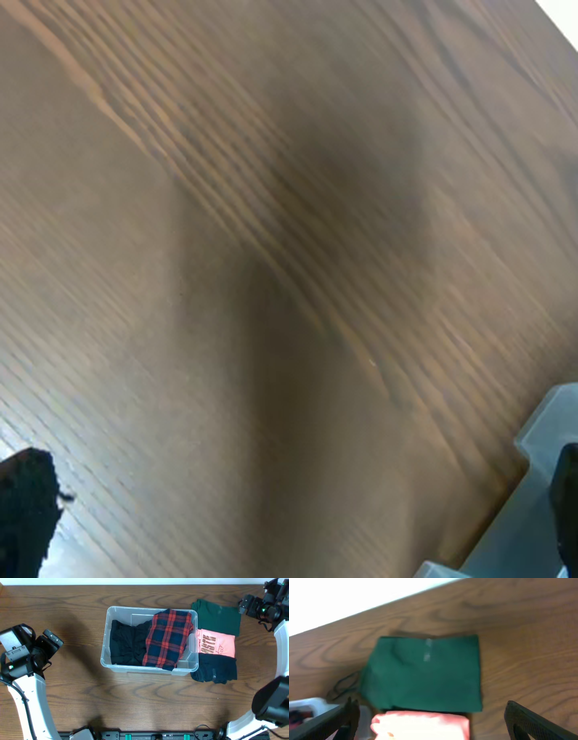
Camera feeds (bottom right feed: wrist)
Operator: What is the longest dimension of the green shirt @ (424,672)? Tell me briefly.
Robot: Probably 25.9 centimeters.
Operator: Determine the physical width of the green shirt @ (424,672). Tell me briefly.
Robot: 14.8 centimeters wide.
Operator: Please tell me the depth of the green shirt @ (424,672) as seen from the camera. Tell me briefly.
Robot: The green shirt @ (424,672) sits about 30.4 centimeters away.
